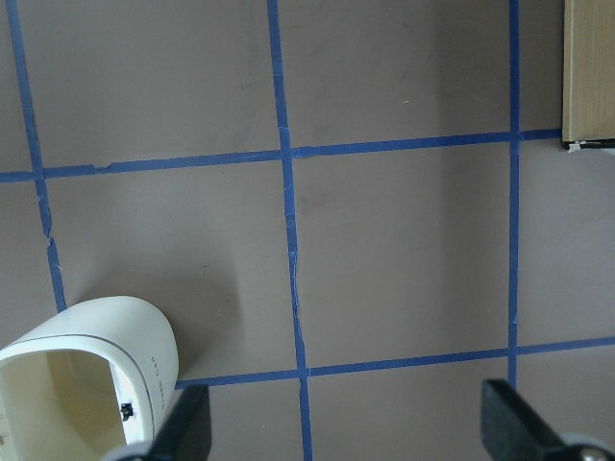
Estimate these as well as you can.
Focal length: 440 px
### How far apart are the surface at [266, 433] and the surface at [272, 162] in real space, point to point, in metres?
0.301 m

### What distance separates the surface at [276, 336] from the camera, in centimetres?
47.9 cm

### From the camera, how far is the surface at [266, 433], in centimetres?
49.7 cm

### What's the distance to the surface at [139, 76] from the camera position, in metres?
0.423 m

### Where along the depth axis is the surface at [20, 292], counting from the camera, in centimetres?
45.1 cm

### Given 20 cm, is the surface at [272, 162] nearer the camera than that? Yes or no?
no

